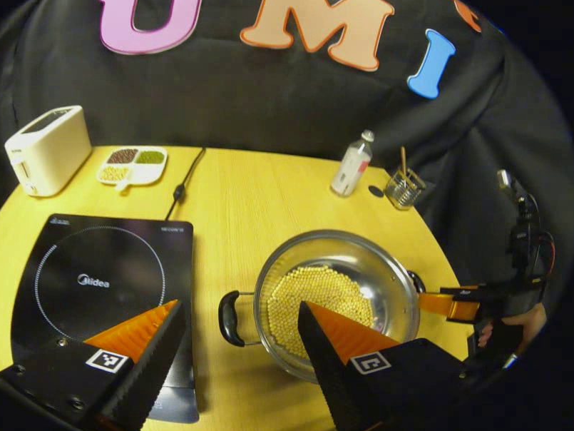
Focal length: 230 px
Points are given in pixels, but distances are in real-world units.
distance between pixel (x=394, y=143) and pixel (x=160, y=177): 700 mm
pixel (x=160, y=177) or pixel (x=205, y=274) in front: pixel (x=205, y=274)
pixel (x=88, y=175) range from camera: 370 mm
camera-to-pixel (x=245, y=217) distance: 424 mm
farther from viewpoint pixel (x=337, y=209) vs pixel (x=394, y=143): pixel (x=394, y=143)
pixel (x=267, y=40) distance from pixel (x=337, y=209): 455 mm
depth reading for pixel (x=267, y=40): 340 mm
